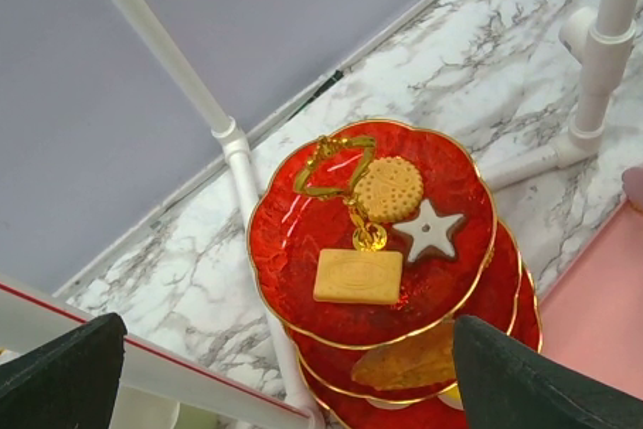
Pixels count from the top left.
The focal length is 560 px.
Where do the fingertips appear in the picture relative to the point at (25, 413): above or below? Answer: above
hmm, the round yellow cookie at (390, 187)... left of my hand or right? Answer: right
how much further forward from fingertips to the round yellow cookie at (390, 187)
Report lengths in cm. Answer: approx. 19.6 cm
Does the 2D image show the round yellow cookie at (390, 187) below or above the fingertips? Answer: above
